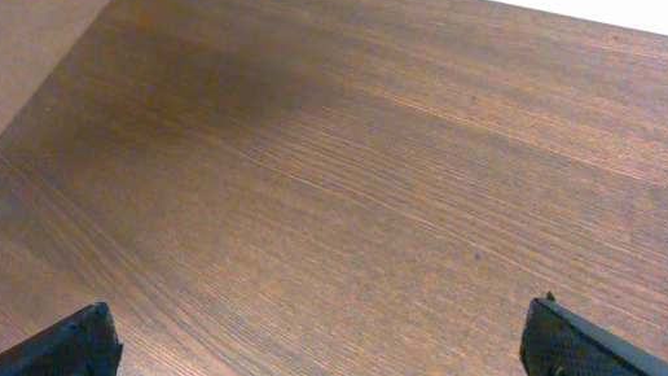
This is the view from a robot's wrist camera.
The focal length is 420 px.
Which of the spot at pixel (36, 154) and the spot at pixel (325, 362) is the camera farther from? Format: JSON
Answer: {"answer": "spot at pixel (36, 154)"}
How far is the spot at pixel (343, 31) from me, looking through this camera? Measure in cm. Format: JSON
Answer: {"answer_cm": 44.6}
the spot at pixel (247, 104) or the spot at pixel (602, 170) nearer to camera
Format: JSON
Answer: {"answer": "spot at pixel (602, 170)"}
How far does the spot at pixel (216, 9) lie from the point of view of this shot? Measure in cm. Format: JSON
Answer: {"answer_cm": 49.6}
